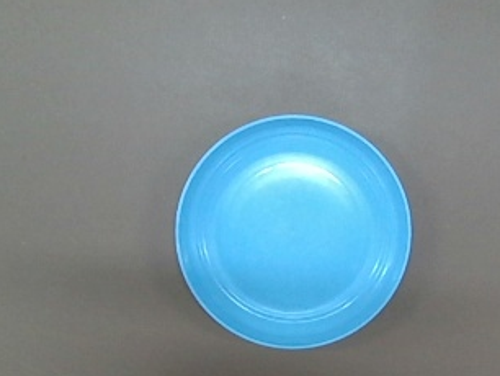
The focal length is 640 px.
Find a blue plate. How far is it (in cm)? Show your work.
Location: (291, 231)
Endpoints: (175, 232), (410, 232)
Size in pixels = 410 - 175 = 235 px
True size ≈ 19.7 cm
Distance from the camera = focal length * true size / size in pixels = 640 * 19.7 / 235 = 53.7 cm
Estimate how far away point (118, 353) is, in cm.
57.0
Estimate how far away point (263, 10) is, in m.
0.525
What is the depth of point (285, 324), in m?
0.551
